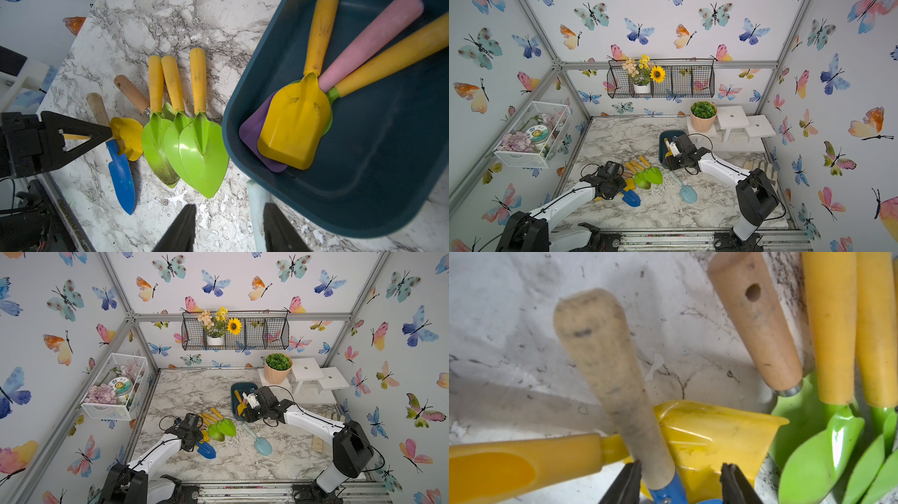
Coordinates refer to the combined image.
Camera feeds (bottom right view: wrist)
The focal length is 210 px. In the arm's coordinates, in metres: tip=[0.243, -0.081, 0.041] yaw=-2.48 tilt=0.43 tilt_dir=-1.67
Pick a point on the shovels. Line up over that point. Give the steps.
Shovels: pixel (829, 312)
Spot straight below the gripper: (677, 467)
Offset right in the image ≈ 0.086 m
Offset up in the image ≈ 0.068 m
Image right, in the arm's axes = (cos(yaw), sin(yaw)) = (cos(-2.48), sin(-2.48)) = (-0.789, -0.614)
Image up, in the arm's axes = (-sin(yaw), cos(yaw)) = (0.614, -0.789)
Move = offset right × image right + offset up × image up = 0.086 × (-0.789, -0.614) + 0.068 × (0.614, -0.789) = (-0.026, -0.106) m
Goal = tip + move = (0.243, -0.081) + (-0.026, -0.106) = (0.217, -0.187) m
Distance to move = √((-0.026)² + (-0.106)²) = 0.109 m
Lined up already (within 0.02 m)? 0.109 ≥ 0.02, so no
